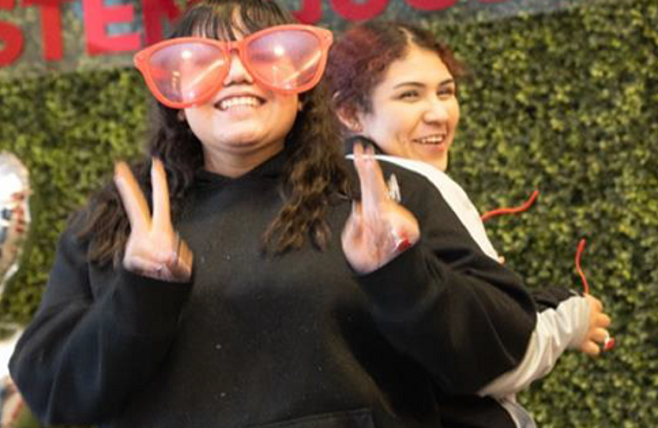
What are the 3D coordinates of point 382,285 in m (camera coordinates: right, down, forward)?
(0.06, 0.08, 1.52)

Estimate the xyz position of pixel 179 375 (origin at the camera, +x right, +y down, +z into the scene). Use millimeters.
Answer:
(-192, 207, 1647)

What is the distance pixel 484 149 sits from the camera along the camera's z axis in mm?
3711

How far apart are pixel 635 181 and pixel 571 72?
0.36 meters

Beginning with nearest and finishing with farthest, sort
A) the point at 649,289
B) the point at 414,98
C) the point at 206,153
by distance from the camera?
1. the point at 206,153
2. the point at 414,98
3. the point at 649,289

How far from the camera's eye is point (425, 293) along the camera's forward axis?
1542 millimetres

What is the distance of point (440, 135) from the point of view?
233 cm

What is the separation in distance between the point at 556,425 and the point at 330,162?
2.04m

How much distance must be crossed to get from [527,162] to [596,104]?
250 millimetres

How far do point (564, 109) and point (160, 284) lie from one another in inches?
91.5

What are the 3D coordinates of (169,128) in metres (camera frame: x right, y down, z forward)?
(-0.23, -0.12, 1.84)

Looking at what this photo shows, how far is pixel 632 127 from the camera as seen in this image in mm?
3572

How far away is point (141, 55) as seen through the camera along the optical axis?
5.70 ft

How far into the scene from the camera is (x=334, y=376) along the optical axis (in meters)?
1.64

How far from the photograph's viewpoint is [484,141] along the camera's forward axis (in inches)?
145

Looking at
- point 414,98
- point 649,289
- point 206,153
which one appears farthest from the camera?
point 649,289

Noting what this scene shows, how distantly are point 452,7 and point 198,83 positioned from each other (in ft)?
7.14

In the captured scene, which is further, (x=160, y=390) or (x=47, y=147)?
(x=47, y=147)

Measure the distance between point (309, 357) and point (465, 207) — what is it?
423 mm

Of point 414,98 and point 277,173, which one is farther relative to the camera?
point 414,98

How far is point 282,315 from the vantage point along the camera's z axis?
1.64 meters

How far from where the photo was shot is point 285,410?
162 centimetres

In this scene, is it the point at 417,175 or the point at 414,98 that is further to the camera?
the point at 414,98
